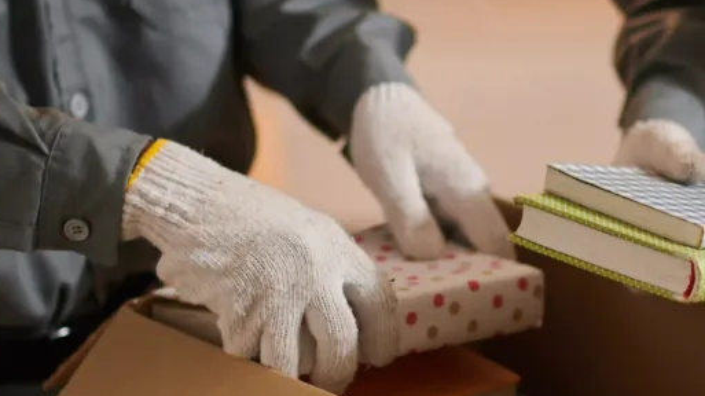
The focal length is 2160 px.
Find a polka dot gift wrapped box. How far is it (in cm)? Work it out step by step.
Pixel: (456, 294)
Edges: (356, 242), (540, 312)
Span in the image = √((540 - 356)² + (312 - 242)²) = 197 px
Actual span ≈ 11.6 cm
Depth = focal length · actual span / span in the image = 2160 · 11.6 / 197 = 127.2 cm
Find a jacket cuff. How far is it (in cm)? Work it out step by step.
Pixel: (85, 190)
Edges: (72, 250), (102, 127)
Span in the image = √((102 - 72)² + (250 - 127)²) = 127 px
Actual span ≈ 7.0 cm
Depth = focal length · actual span / span in the image = 2160 · 7.0 / 127 = 119.1 cm
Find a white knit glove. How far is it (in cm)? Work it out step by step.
Pixel: (263, 267)
Edges: (136, 178), (390, 360)
Span in the image = √((390 - 136)² + (360 - 178)²) = 312 px
Actual span ≈ 17.1 cm
Depth = focal length · actual span / span in the image = 2160 · 17.1 / 312 = 118.4 cm
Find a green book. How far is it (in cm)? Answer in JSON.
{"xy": [690, 261], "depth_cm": 115.1}
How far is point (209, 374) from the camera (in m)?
1.138
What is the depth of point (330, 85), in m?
1.407
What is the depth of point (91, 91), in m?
1.332
